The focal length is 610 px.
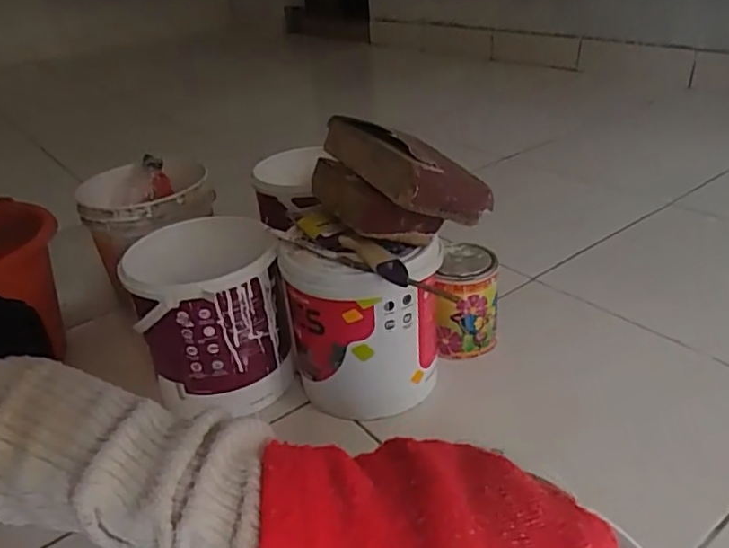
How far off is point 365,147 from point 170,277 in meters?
0.253

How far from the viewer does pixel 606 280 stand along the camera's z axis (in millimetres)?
980

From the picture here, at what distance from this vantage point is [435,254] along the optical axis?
666mm

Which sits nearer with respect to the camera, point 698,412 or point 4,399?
point 4,399

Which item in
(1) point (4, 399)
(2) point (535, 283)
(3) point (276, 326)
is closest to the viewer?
(1) point (4, 399)

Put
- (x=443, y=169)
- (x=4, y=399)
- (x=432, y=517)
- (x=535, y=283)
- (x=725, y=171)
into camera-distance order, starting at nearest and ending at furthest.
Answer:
(x=432, y=517) → (x=4, y=399) → (x=443, y=169) → (x=535, y=283) → (x=725, y=171)

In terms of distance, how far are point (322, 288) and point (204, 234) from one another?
0.202 m

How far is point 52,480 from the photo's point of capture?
8.44 inches

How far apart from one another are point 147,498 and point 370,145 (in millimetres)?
504

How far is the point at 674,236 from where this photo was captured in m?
1.042

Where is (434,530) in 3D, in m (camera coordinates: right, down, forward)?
(0.023, 0.084, 0.199)

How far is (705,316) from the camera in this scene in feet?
3.089

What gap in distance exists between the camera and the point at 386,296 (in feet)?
2.059

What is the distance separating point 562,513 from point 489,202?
0.412 meters

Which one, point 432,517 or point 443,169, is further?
point 443,169

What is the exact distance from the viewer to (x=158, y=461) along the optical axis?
0.696 feet

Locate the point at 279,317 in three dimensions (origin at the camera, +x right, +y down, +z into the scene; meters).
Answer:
(-0.103, 0.053, 0.731)

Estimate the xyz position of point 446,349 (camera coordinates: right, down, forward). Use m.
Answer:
(0.107, 0.098, 0.792)

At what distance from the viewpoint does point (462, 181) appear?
22.52 inches

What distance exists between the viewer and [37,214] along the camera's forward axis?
0.830 m

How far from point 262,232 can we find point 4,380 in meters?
0.493

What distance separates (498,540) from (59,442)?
158 mm

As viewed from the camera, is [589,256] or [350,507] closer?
[350,507]
